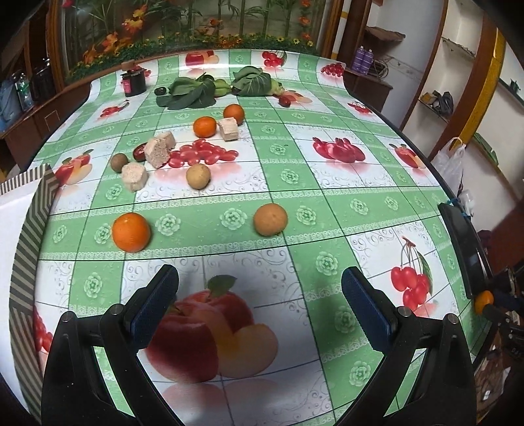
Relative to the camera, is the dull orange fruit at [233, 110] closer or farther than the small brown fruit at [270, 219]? farther
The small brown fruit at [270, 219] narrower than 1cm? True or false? false
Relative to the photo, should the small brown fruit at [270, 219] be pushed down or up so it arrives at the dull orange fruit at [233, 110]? up
